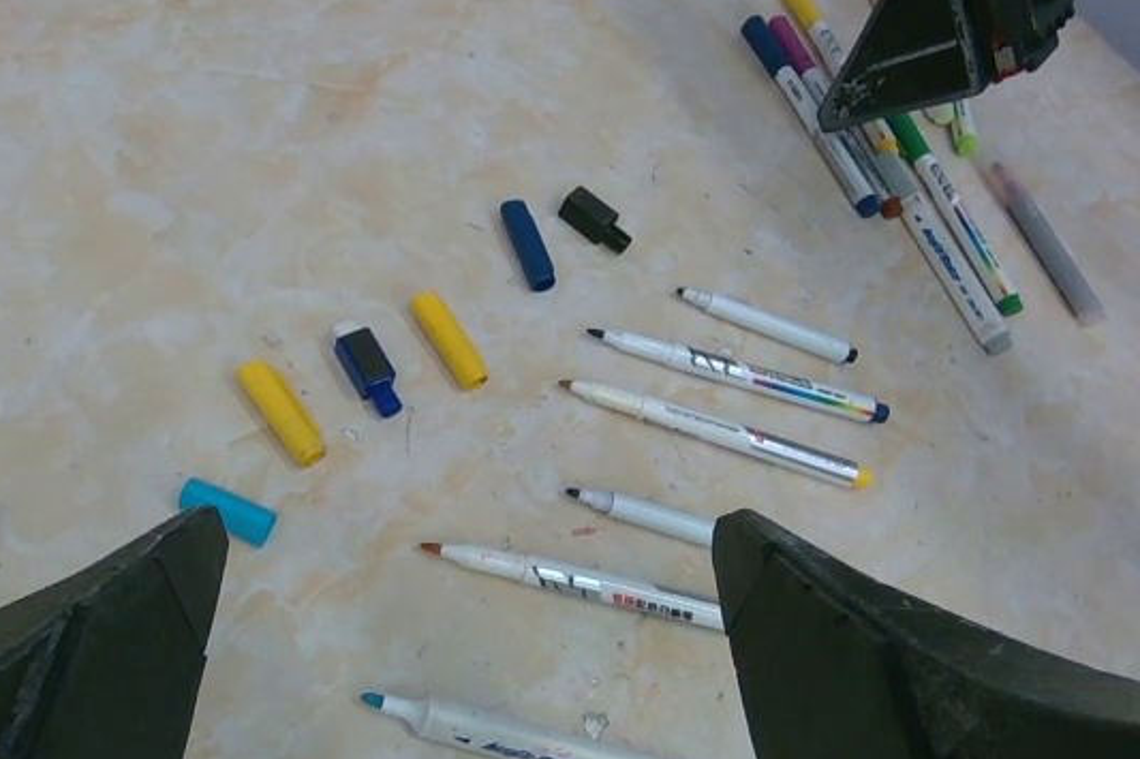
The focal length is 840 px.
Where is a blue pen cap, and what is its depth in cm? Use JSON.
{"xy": [758, 33], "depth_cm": 46.4}
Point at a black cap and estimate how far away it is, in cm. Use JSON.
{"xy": [587, 210], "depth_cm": 36.4}
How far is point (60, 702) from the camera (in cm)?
9.1
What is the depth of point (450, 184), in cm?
36.8
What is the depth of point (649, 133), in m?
0.416
